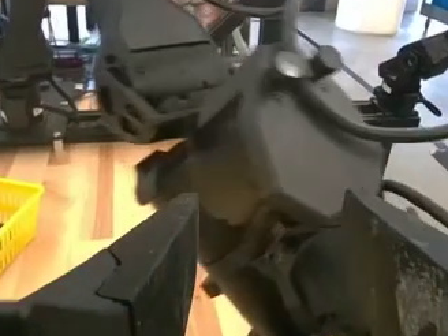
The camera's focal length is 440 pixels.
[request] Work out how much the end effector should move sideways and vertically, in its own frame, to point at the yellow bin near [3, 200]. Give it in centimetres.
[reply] 25.9cm left, then 17.4cm down
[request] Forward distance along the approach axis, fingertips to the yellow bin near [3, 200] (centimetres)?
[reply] 31.9cm
